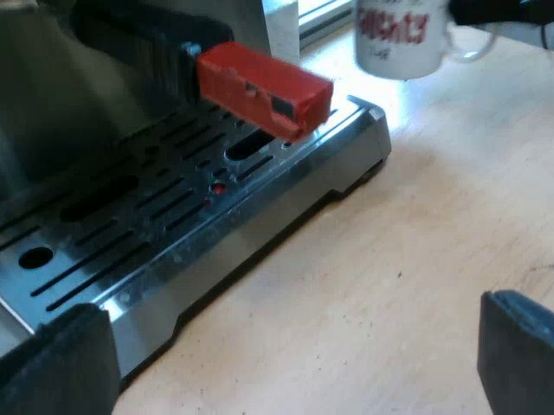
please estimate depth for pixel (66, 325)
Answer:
10.5 cm
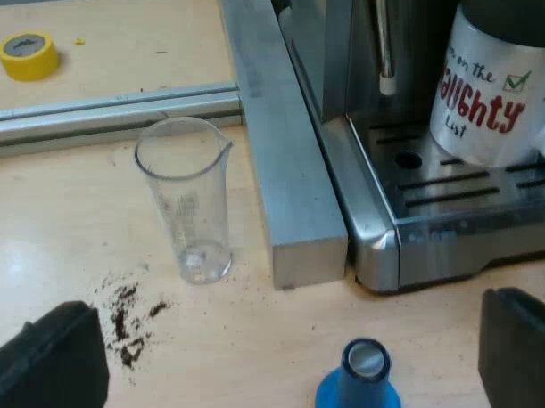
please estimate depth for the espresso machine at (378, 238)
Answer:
34.6 cm
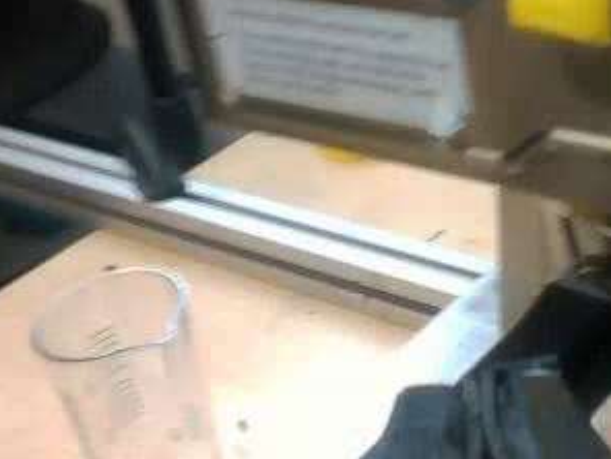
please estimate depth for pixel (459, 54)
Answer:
24.0 cm
